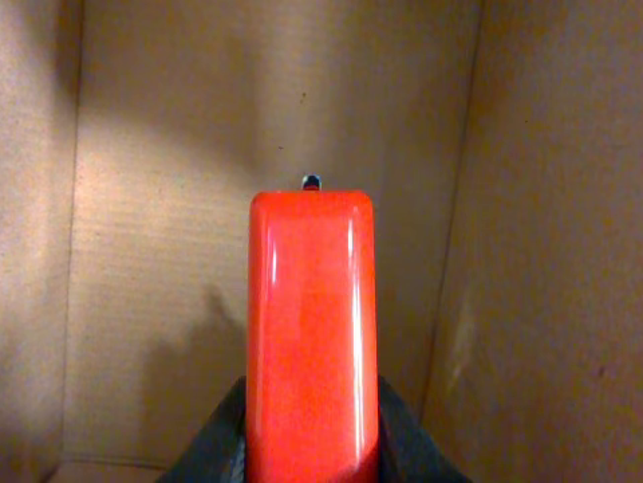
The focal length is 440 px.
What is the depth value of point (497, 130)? Roughly 126 millimetres from the viewpoint.
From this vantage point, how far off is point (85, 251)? Close to 147 millimetres.
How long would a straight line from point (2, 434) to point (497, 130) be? approx 165 millimetres
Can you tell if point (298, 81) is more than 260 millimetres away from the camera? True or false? false
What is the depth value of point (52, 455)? Close to 150 millimetres.
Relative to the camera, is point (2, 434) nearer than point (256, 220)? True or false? false
